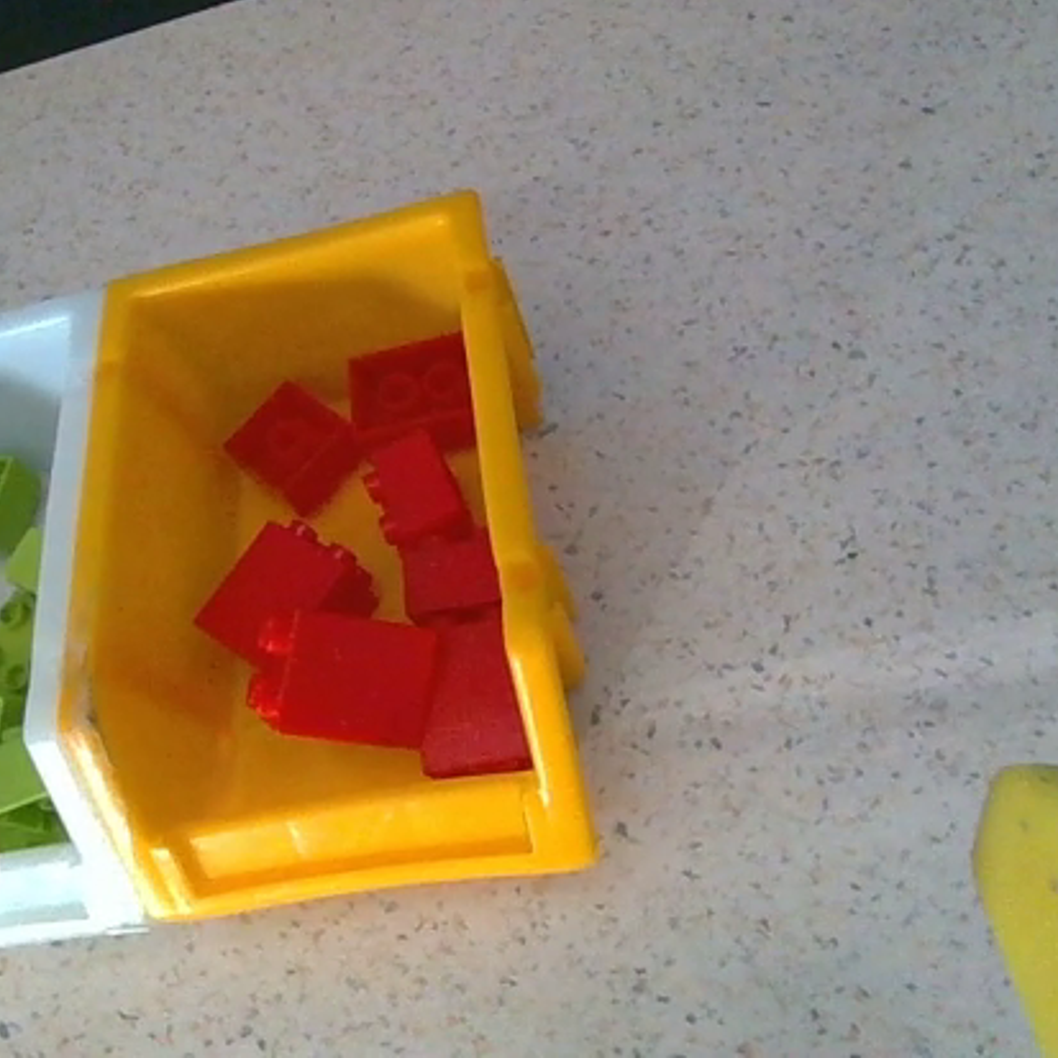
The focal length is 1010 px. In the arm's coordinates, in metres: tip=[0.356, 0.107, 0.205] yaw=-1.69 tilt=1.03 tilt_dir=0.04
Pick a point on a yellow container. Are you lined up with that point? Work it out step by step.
Yellow container: pixel (201, 352)
Going straight down, the gripper lands at: (673, 974)
Error right in the picture ≈ -0.127 m
Error up in the picture ≈ 0.179 m
Picture right, in the arm's axes = (cos(yaw), sin(yaw)) = (cos(-1.69), sin(-1.69)) = (-0.119, -0.993)
Picture up, in the arm's axes = (-sin(yaw), cos(yaw)) = (0.993, -0.119)
Move = error right * picture right + error up * picture up = -0.127 * (-0.119, -0.993) + 0.179 * (0.993, -0.119) = (0.193, 0.105) m
Goal = tip + move = (0.356, 0.107) + (0.193, 0.105) = (0.549, 0.212) m
Length of the move = sqrt(0.193^2 + 0.105^2) = 0.220 m
Lined up (within 0.02 m)? 0.220 >= 0.02, so no
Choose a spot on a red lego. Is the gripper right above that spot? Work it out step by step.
Red lego: pixel (298, 444)
Going straight down, the gripper lands at: (673, 974)
Error right in the picture ≈ -0.103 m
Error up in the picture ≈ 0.157 m
Picture right, in the arm's axes = (cos(yaw), sin(yaw)) = (cos(-1.69), sin(-1.69)) = (-0.119, -0.993)
Picture up, in the arm's axes = (-sin(yaw), cos(yaw)) = (0.993, -0.119)
Move = error right * picture right + error up * picture up = -0.103 * (-0.119, -0.993) + 0.157 * (0.993, -0.119) = (0.168, 0.084) m
Goal = tip + move = (0.356, 0.107) + (0.168, 0.084) = (0.524, 0.191) m
Length of the move = sqrt(0.168^2 + 0.084^2) = 0.188 m
Lined up (within 0.02 m)? 0.188 >= 0.02, so no
